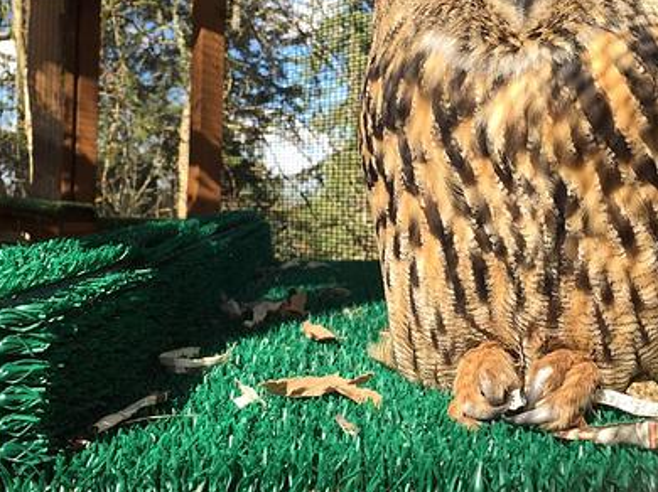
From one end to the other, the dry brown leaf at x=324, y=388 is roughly 10.5cm.
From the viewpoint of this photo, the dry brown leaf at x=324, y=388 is 81.2cm away.
